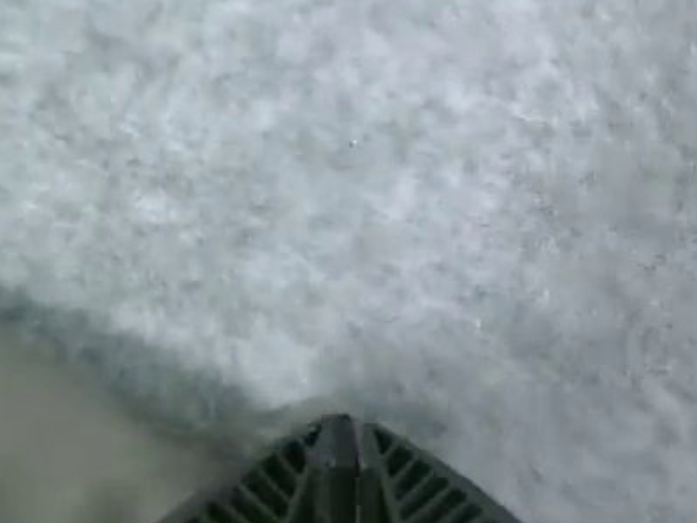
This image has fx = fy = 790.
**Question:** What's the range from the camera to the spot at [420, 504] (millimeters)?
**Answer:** 110 millimeters

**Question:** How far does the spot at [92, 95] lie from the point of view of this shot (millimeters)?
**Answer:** 145 millimeters

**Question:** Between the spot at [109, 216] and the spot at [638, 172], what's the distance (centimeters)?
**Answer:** 10.4 centimeters

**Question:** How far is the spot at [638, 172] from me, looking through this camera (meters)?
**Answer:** 0.162 meters

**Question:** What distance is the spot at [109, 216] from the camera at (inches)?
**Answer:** 5.7 inches

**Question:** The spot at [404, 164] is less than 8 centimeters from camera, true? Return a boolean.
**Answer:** false

